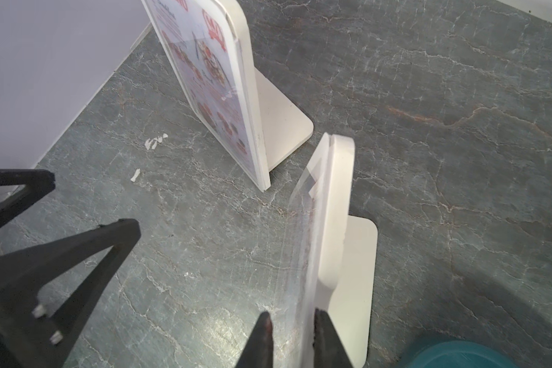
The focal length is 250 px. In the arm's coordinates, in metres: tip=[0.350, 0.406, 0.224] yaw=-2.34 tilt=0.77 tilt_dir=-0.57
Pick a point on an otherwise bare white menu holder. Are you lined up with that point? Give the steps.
Otherwise bare white menu holder: pixel (257, 124)
Spot straight below the gripper: (292, 328)
Offset right in the image ~ -0.045 m
Offset up in the image ~ 0.124 m
Image right, in the arm's axes = (cos(yaw), sin(yaw)) = (cos(-2.34), sin(-2.34)) = (-0.696, -0.718)
Image up, in the arm's axes = (-sin(yaw), cos(yaw)) = (0.718, -0.696)
Move = offset right * image right + offset up * image up = -0.045 * (-0.696, -0.718) + 0.124 * (0.718, -0.696) = (0.120, -0.054) m
New position = tip + move = (0.350, 0.406) + (0.120, -0.054) = (0.470, 0.352) m
Length of the move = sqrt(0.120**2 + (-0.054)**2) = 0.132 m
Lined up (within 0.02 m)? 0.132 >= 0.02, so no
